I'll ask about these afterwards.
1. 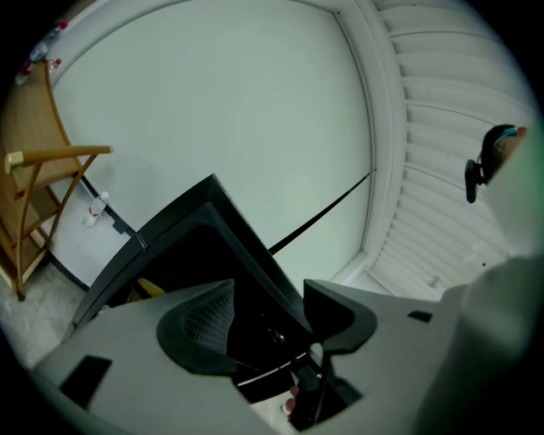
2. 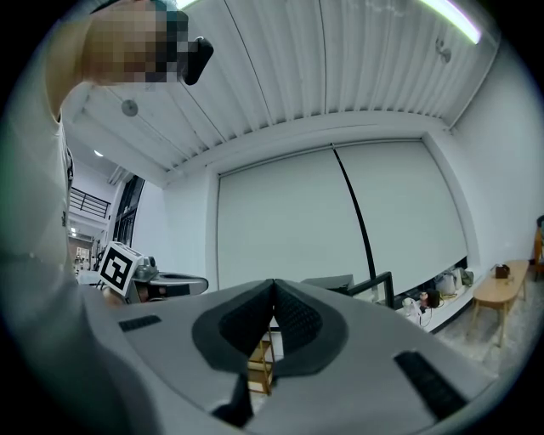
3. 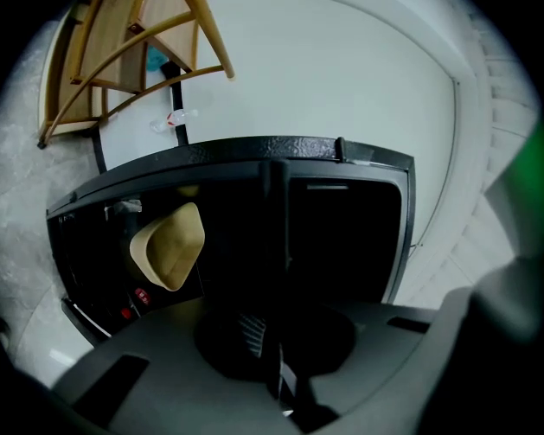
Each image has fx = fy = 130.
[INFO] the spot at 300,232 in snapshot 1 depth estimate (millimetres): 1100
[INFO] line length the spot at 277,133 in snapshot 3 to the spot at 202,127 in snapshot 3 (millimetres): 359
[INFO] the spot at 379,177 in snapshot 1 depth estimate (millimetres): 1282
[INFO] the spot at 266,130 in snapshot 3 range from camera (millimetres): 527
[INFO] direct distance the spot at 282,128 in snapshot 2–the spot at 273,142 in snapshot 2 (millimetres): 234
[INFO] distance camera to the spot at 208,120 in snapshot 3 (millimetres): 483
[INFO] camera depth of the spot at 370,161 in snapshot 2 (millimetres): 1393
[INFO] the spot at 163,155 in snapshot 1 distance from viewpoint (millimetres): 438
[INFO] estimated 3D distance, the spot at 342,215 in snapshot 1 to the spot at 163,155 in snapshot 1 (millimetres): 1590
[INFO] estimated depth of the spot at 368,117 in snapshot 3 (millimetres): 488
